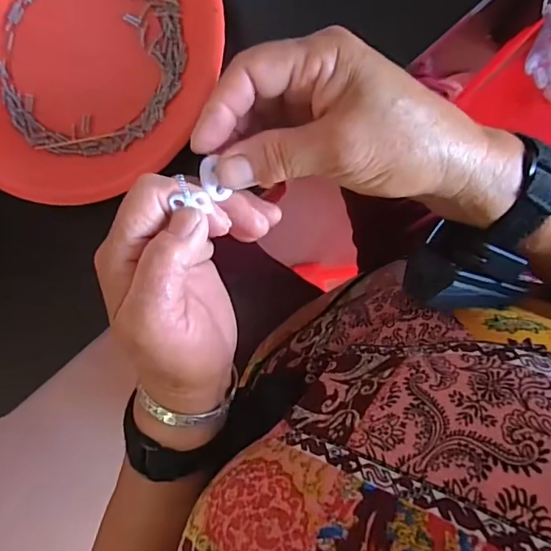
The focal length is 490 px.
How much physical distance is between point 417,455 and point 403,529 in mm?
29

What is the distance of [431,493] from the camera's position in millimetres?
194

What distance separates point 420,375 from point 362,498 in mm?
63

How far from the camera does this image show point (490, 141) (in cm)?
22.5

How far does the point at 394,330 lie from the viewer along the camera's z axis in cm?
29.1

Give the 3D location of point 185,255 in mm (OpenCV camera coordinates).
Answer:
(-39, -9, 212)

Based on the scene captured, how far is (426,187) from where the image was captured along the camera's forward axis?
22.3 cm

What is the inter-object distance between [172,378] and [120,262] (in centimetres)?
5.9

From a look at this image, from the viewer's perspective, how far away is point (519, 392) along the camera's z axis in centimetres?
20.2

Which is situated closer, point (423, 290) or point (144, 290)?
point (144, 290)

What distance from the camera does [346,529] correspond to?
20.2 cm

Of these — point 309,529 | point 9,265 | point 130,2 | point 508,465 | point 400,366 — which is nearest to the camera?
point 508,465

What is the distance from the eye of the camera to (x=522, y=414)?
0.194 m

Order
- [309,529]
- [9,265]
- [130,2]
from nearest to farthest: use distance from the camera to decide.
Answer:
[309,529], [130,2], [9,265]

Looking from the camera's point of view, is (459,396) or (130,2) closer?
(459,396)

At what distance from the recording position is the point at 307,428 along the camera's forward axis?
0.821 feet

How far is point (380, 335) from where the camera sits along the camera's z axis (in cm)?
29.6

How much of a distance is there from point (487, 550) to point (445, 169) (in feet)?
0.493

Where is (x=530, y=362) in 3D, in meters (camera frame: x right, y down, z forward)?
(0.110, 0.037, 0.211)

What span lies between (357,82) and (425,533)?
0.181 meters

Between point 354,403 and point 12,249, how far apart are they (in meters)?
0.393

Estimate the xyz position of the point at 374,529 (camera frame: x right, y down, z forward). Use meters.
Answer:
(0.039, 0.099, 0.196)
